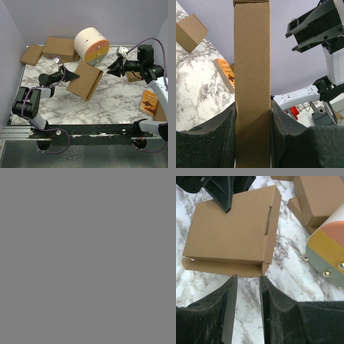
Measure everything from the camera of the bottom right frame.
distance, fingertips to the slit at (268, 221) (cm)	11
